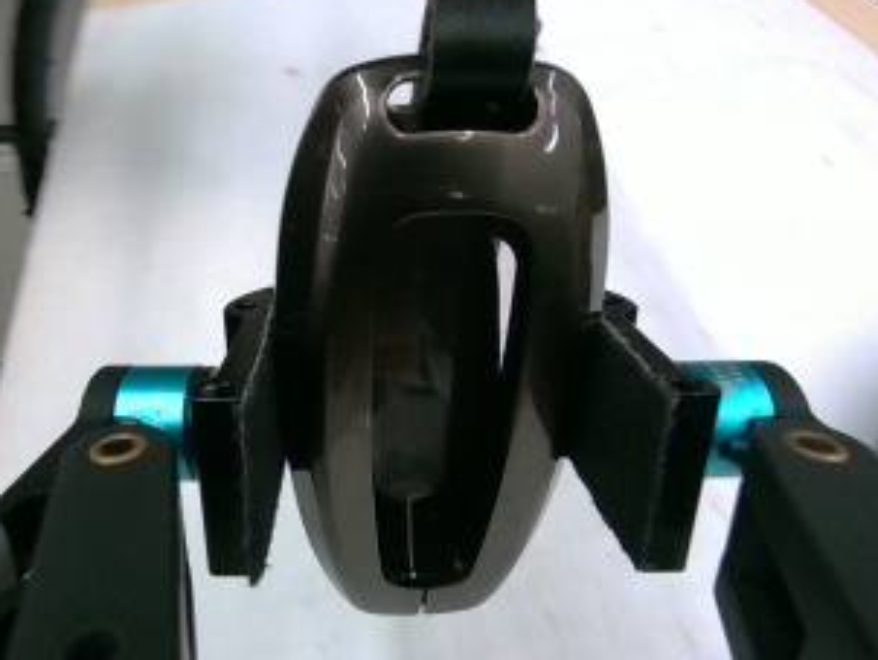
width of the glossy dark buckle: 4.2 cm
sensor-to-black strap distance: 7.1 cm
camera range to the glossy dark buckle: 9.0 cm
